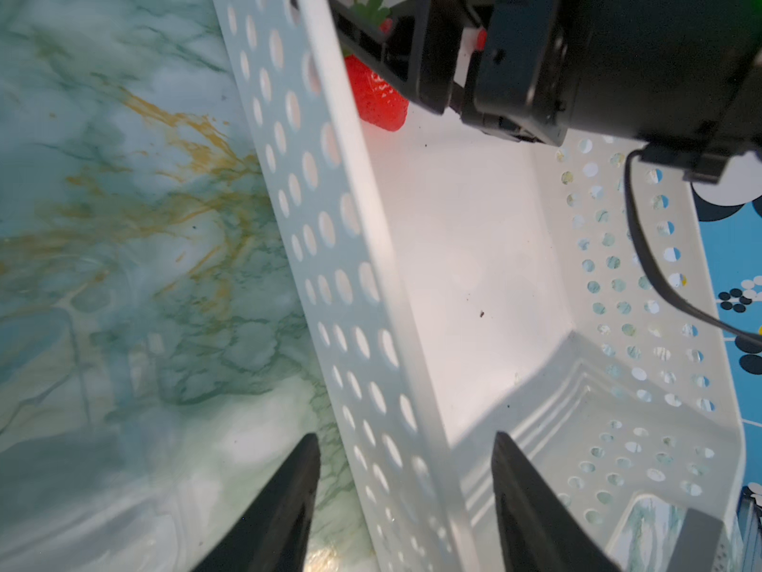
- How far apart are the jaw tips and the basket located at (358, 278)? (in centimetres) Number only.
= 5
